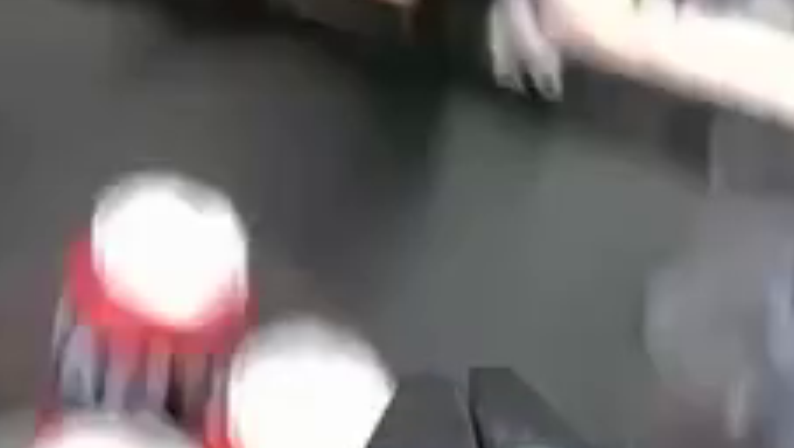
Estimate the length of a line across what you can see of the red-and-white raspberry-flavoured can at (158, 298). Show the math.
Real span ≈ 6.0 cm
Edges: (68, 283), (247, 313)
Apparent span = √((247 - 68)² + (313 - 283)²) = 181 px
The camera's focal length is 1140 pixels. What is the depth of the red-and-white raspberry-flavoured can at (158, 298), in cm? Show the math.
Distance from the camera = focal length · real span / apparent span = 1140 · 6.0 / 181 = 37.8 cm
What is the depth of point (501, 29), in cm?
76.6
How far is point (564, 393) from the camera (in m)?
0.569
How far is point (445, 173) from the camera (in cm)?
68.2
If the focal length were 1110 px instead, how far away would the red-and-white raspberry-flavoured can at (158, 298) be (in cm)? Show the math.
Distance from the camera = focal length · real span / apparent span = 1110 · 6.0 / 181 = 36.8 cm
